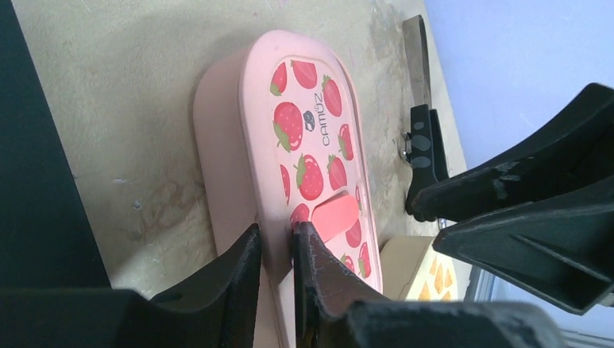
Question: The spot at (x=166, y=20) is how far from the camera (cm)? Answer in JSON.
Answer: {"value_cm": 16.8}

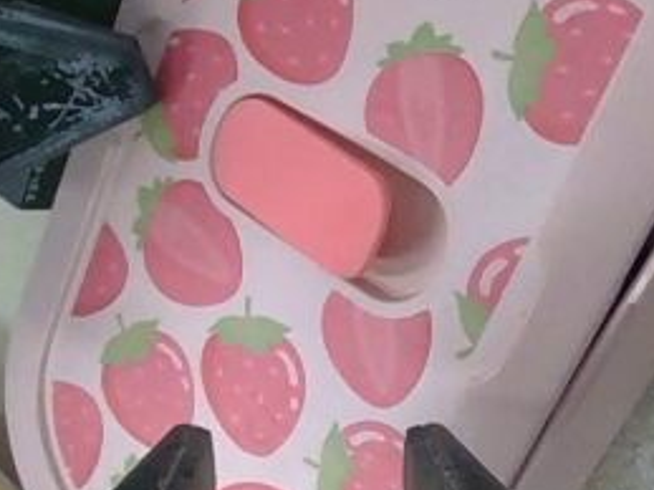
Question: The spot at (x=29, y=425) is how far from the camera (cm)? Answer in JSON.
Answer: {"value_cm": 21.6}

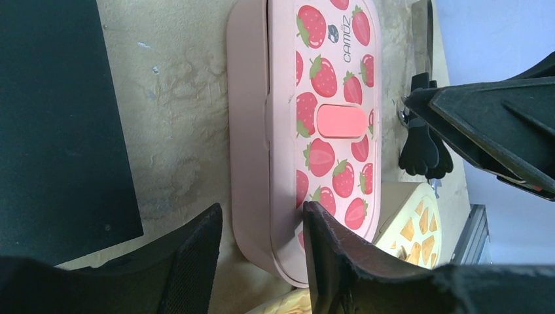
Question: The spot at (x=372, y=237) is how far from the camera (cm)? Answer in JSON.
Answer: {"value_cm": 19.8}

